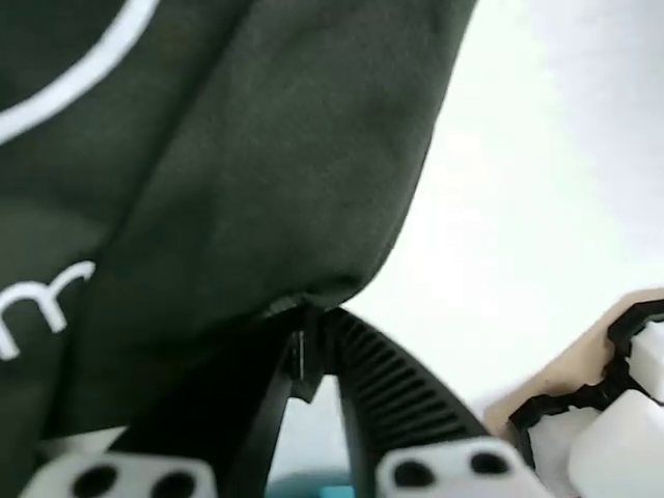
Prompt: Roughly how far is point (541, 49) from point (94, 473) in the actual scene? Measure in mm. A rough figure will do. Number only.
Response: 110

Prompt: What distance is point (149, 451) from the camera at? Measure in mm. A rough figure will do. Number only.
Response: 78

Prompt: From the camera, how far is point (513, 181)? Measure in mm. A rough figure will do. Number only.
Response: 113

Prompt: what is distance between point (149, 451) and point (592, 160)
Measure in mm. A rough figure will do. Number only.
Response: 118

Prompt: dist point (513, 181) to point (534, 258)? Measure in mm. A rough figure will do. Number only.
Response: 32

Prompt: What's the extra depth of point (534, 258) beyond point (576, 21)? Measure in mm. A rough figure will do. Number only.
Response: 41

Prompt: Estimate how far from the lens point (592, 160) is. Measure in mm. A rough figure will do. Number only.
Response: 118

